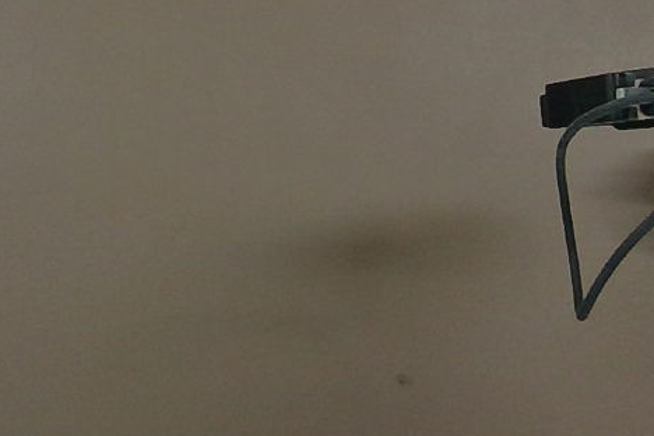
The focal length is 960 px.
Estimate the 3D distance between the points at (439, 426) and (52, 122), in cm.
44.3
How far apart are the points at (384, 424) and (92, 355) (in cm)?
26.6
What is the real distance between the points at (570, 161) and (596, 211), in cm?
5.4
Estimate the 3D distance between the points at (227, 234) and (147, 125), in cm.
12.4
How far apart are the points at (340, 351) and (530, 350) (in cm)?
17.0
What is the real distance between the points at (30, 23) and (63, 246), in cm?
21.0
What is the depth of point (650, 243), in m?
0.886
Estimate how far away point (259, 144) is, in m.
0.882
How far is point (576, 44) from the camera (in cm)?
89.5
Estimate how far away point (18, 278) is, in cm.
85.6
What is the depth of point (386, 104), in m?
0.887
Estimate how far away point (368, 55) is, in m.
0.892
